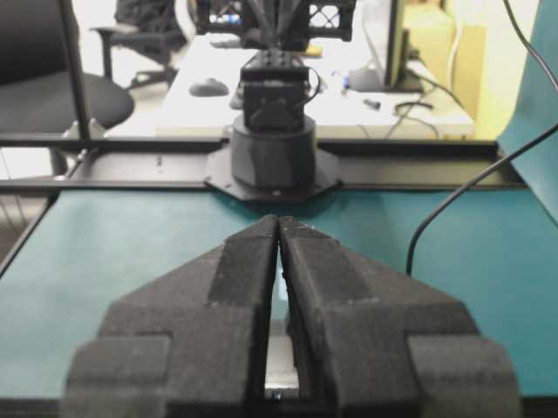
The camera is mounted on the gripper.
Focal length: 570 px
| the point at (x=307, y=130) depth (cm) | 68 |
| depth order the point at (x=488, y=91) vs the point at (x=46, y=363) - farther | point at (x=488, y=91) |
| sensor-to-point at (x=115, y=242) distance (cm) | 68 |
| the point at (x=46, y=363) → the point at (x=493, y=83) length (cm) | 151 |
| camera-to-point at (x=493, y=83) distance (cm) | 165 |
